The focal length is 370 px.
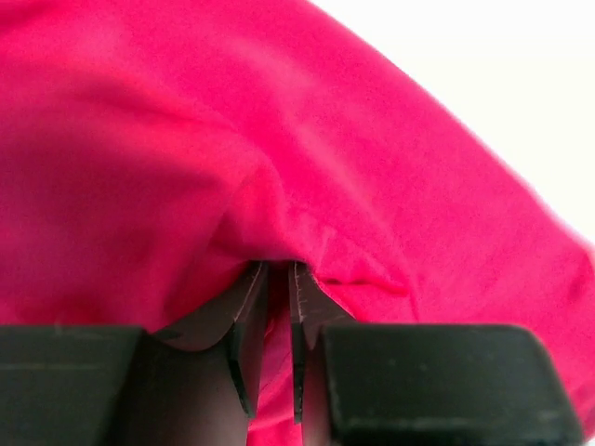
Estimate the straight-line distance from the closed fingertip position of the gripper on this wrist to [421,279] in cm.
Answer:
6.5

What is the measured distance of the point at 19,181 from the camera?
0.342 feet

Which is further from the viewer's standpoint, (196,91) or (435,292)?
(435,292)

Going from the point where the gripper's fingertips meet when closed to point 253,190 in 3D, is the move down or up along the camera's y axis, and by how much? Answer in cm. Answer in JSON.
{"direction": "up", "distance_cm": 2.9}

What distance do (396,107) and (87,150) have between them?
4.40 inches

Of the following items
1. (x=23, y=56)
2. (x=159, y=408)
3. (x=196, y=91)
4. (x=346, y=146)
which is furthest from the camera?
(x=346, y=146)

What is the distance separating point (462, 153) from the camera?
0.518 feet

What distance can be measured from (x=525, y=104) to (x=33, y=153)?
210 mm

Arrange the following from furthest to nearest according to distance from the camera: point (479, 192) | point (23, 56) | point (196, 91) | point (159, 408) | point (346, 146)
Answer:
1. point (479, 192)
2. point (346, 146)
3. point (196, 91)
4. point (23, 56)
5. point (159, 408)

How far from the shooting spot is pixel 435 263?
16.2 centimetres

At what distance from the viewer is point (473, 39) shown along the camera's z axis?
0.156 metres

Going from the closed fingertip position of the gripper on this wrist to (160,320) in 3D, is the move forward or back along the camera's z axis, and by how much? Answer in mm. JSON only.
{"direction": "back", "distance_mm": 25}

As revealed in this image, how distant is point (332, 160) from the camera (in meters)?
0.139

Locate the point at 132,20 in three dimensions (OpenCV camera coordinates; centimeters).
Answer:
(-4.8, -6.2, 10.9)

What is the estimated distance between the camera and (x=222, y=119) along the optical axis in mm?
125

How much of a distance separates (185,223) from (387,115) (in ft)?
0.288

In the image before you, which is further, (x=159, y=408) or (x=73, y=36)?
(x=73, y=36)

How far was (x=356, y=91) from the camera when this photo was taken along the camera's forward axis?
0.454 feet

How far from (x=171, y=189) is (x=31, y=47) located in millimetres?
53

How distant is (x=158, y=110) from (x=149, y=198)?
28 millimetres

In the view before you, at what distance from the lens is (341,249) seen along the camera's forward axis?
14.6cm

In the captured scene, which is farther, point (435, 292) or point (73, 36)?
point (435, 292)

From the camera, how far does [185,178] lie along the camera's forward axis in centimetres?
11.9

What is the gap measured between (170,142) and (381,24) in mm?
90

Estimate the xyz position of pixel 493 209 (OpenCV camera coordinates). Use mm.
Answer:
(93, -8, 167)

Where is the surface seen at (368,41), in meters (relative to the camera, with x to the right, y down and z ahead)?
(0.030, -0.070, 0.137)

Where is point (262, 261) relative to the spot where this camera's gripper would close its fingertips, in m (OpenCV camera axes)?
(-0.005, -0.004, -0.012)
